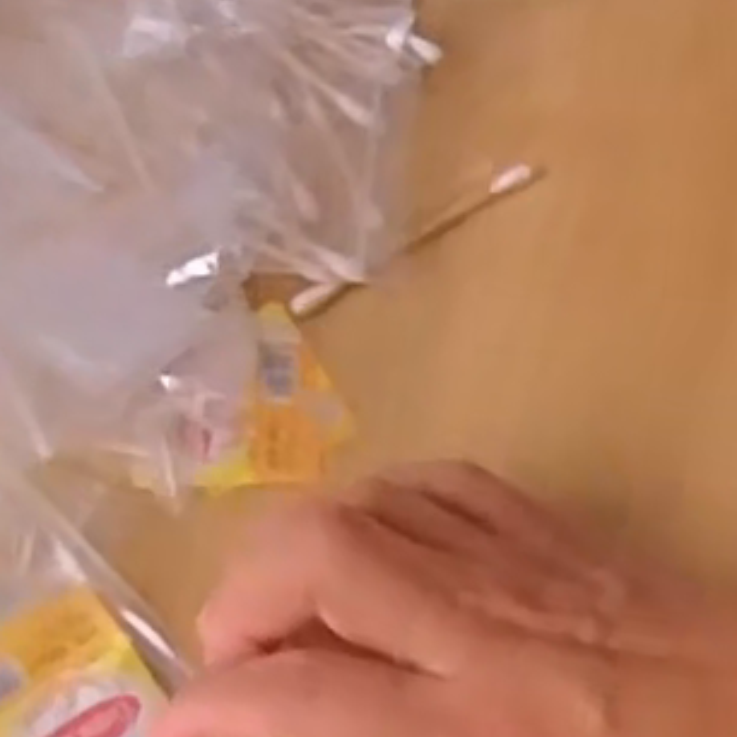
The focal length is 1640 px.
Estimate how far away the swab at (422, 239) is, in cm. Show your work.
Opposite edges: (290, 315), (537, 165)
Physical size ≈ 7.1 cm
Size in the image = sqrt((537 - 290)^2 + (315 - 165)^2) = 289 px
Distance from the camera = focal length * physical size / size in the image = 1640 * 7.1 / 289 = 40.3 cm
